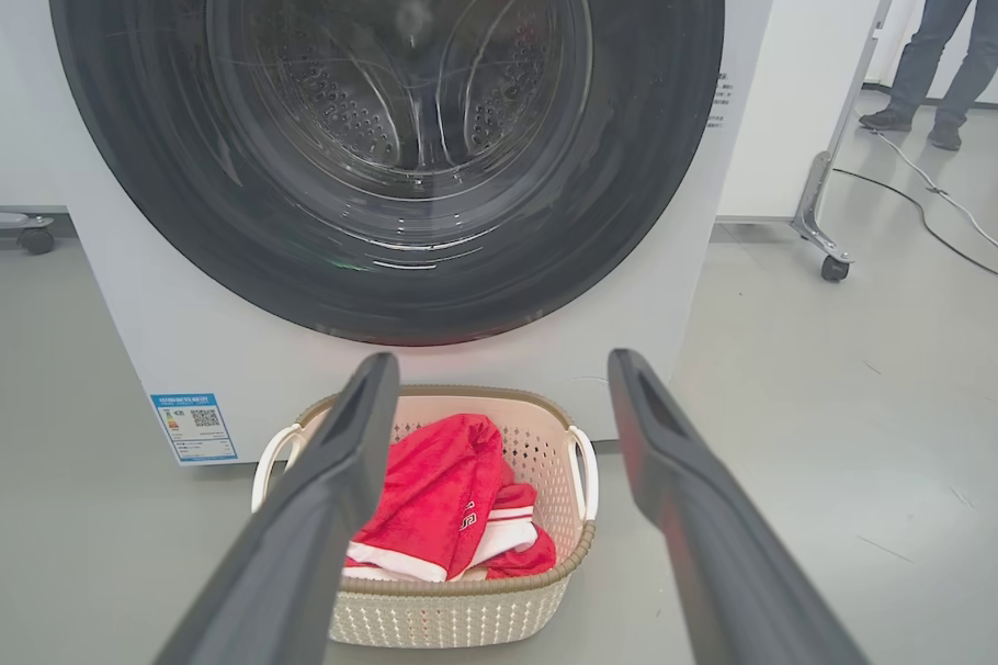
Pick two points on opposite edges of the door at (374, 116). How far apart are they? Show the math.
Physical size ≈ 45.0 cm
Edge pixels: (82, 116), (709, 116)
Size in pixels = 709 - 82 = 627 px
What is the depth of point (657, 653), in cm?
46.5
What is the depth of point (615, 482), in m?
0.62
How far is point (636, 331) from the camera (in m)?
0.55
